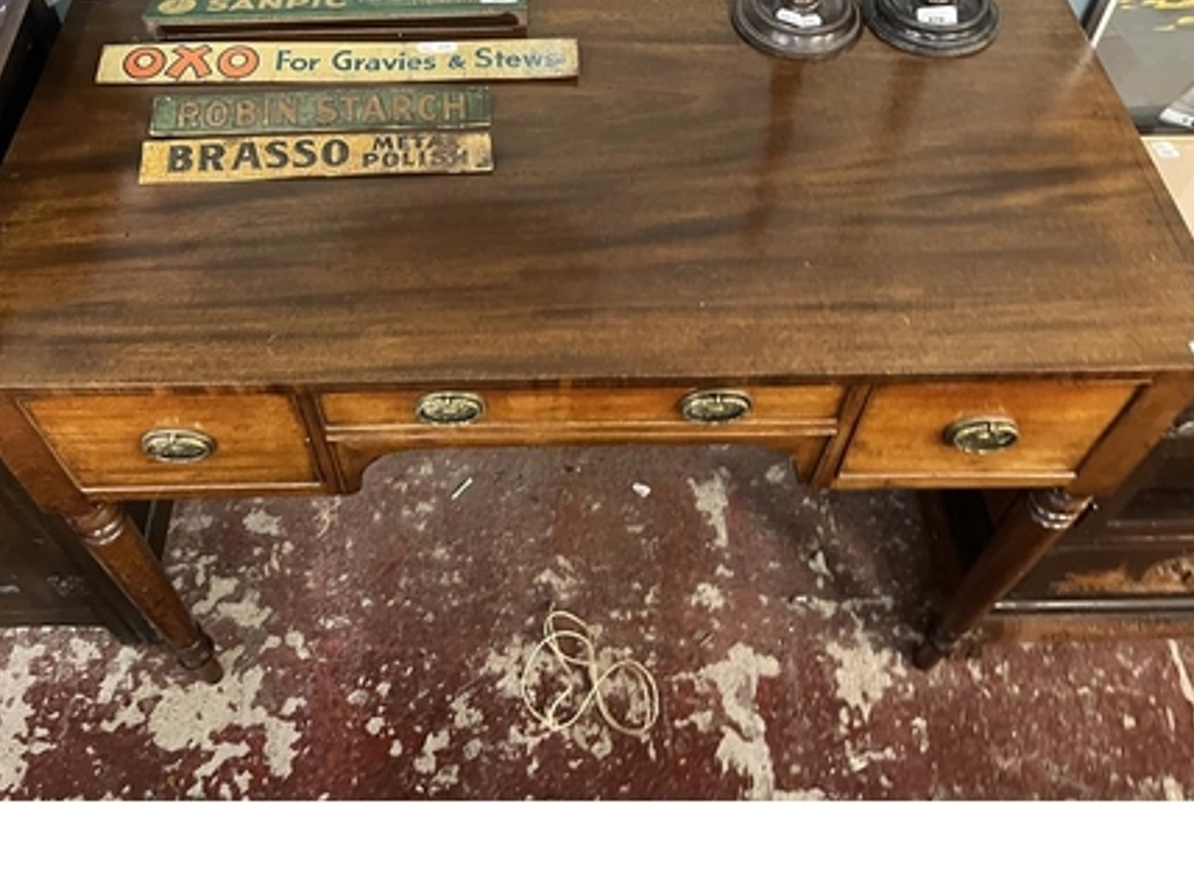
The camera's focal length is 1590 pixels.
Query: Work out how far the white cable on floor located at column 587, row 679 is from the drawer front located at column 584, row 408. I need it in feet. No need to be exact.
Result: It comes to 2ft.
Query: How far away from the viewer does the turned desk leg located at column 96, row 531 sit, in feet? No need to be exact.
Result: The camera is 5ft from the turned desk leg located at column 96, row 531.
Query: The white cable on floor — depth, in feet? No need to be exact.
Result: 7ft from the camera.
